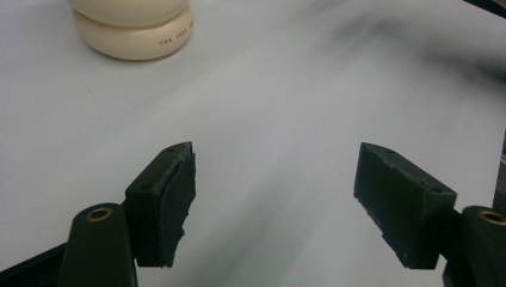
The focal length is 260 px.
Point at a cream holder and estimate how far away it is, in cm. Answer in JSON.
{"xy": [146, 43], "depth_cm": 21.3}
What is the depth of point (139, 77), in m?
0.223
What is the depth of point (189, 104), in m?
0.215
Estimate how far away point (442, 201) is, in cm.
6.8
